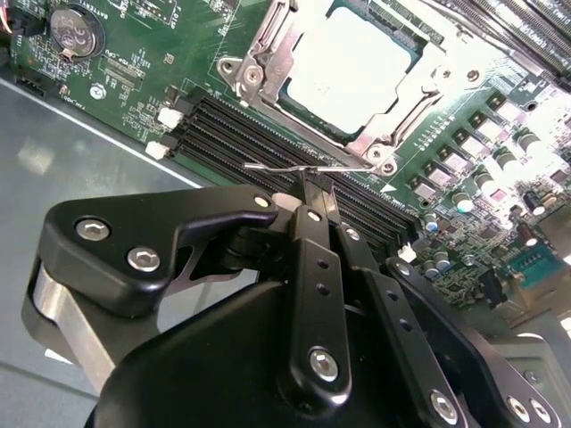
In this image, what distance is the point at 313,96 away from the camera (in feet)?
0.52

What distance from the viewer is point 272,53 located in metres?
0.15

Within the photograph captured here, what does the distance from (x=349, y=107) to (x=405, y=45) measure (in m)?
0.03

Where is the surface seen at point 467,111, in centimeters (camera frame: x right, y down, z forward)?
(8.5, -4.6, 16.2)

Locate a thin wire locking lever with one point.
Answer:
(278, 169)

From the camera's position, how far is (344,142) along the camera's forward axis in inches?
6.86

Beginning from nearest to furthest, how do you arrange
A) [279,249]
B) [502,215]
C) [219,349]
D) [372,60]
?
[219,349]
[279,249]
[372,60]
[502,215]

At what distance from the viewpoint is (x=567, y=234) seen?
0.18 metres

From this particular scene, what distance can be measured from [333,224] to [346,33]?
0.08 metres

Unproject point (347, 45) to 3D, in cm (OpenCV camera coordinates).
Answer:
(2.6, -6.8, 14.4)

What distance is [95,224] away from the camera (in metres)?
0.07

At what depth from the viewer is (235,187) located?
0.386 ft

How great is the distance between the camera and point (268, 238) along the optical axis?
0.373 ft

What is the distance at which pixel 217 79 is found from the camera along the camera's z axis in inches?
6.60

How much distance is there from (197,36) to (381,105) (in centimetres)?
8.8

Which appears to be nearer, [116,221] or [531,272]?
[116,221]

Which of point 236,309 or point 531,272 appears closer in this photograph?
point 236,309

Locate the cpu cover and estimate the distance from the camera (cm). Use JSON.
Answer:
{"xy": [268, 53], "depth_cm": 15.2}
